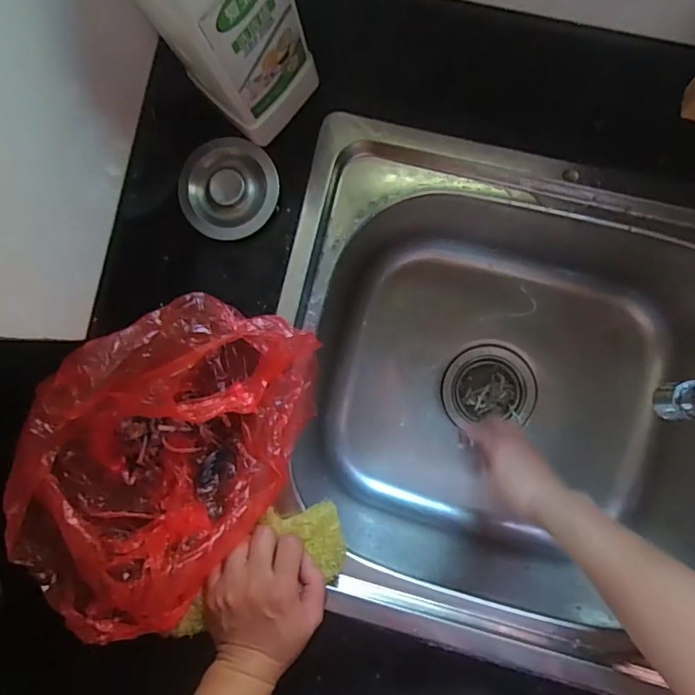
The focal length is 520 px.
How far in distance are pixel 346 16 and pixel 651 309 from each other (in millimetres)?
428

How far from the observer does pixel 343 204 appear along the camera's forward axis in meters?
0.44

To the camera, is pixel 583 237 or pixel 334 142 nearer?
pixel 334 142

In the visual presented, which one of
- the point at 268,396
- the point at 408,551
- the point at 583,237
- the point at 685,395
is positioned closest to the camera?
the point at 685,395

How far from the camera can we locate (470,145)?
1.423 ft

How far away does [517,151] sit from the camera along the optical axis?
0.43 metres

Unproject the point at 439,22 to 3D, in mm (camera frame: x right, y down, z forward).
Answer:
(71, -251, 400)

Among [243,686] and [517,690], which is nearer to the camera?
[243,686]

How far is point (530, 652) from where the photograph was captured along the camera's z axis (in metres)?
0.43

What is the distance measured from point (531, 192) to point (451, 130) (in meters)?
0.09

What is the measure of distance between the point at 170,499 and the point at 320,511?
125 millimetres

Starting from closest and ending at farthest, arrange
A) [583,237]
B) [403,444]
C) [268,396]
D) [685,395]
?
1. [685,395]
2. [268,396]
3. [583,237]
4. [403,444]

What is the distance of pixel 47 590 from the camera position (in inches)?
14.38

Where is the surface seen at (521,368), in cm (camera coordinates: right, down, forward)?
(20.6, 2.5, 61.5)

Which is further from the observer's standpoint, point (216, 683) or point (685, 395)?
point (216, 683)

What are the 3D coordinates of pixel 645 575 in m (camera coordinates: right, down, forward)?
(0.214, 0.164, 0.373)

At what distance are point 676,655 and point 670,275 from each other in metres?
0.37

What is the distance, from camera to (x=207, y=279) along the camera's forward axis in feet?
1.44

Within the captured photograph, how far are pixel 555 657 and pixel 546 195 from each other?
0.38 metres

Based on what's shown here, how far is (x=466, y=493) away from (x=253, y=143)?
0.46 meters

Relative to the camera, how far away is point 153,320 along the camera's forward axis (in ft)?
1.20

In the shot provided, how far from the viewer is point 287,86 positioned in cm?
38.7

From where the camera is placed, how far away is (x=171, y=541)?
38.9cm
